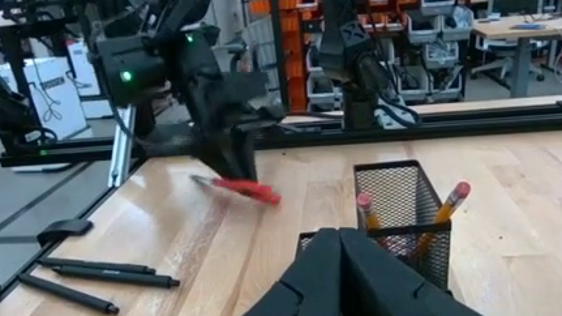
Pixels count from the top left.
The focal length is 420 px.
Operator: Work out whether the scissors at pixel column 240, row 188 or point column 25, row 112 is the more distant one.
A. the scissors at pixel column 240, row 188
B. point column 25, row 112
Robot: B
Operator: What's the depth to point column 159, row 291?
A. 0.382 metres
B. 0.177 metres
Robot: A
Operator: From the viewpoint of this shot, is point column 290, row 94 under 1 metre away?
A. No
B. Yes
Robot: A
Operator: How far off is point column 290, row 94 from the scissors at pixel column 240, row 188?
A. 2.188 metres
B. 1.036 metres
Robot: A
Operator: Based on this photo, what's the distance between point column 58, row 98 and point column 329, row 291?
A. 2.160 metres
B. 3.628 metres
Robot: B
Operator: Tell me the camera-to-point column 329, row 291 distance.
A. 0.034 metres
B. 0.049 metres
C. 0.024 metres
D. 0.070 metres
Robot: D
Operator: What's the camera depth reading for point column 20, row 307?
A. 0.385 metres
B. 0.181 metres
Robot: A
